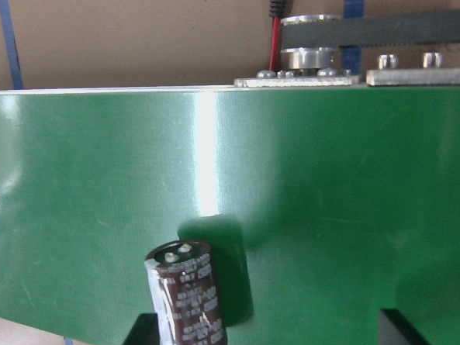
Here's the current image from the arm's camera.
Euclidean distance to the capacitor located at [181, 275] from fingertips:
4.3 cm.
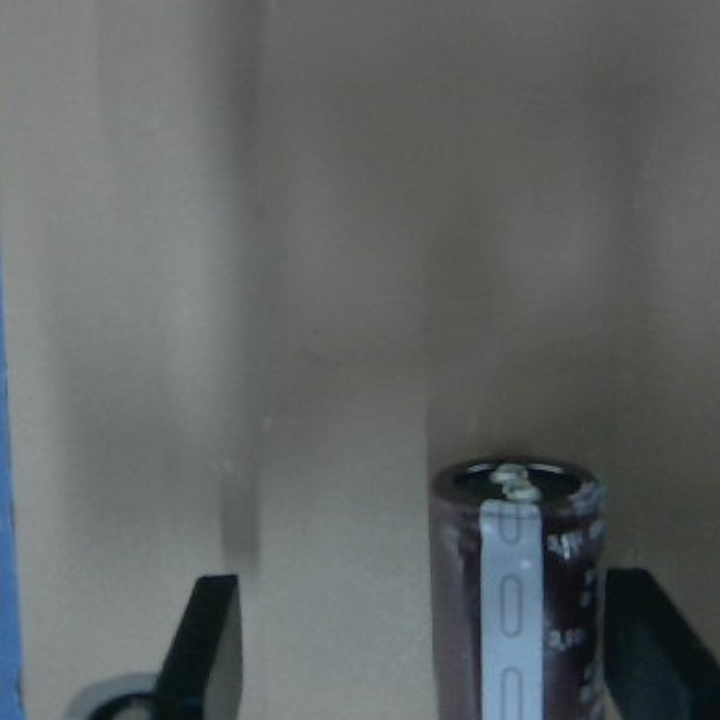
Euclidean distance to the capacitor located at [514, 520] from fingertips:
3.4 cm.
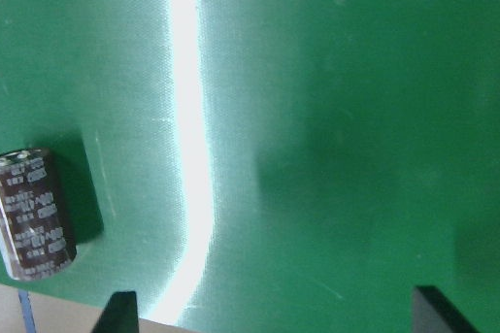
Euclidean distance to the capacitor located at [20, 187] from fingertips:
11.3 cm.
